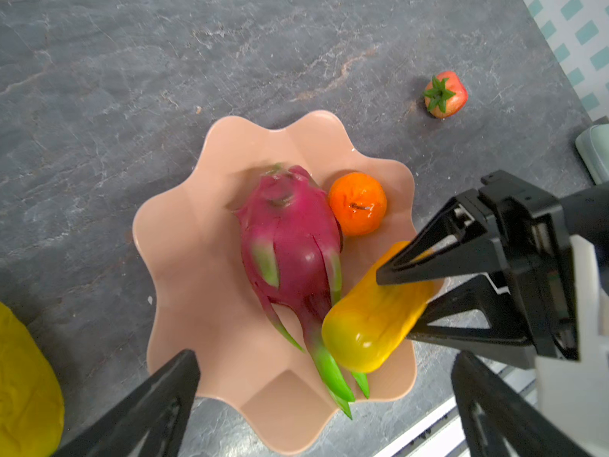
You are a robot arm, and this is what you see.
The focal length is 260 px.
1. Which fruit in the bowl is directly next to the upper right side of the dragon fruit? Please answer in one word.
Orange
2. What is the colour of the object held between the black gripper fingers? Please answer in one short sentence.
The held object is yellow.
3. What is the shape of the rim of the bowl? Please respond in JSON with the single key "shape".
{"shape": "scalloped"}
4. Need the closer of the spot at (372, 320) and the spot at pixel (532, 172) to the camera. Reply in plain English.
The spot at (372, 320), I think.
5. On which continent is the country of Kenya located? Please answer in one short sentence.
Kenya is located in Africa.
6. Hey, which is nearer the camera, the spot at pixel (520, 335) or the fruit bowl at (190, 237)? Reply in plain English.
The spot at pixel (520, 335), by the look of it.
7. How far is the orange at (357, 202) from me, looking through this camera? Reply in plain English.
It's roughly 23.2 centimeters from the lens.
8. What is the depth value of the dragon fruit at (289, 237)? Reply in plain English.
18.4 centimeters or so.
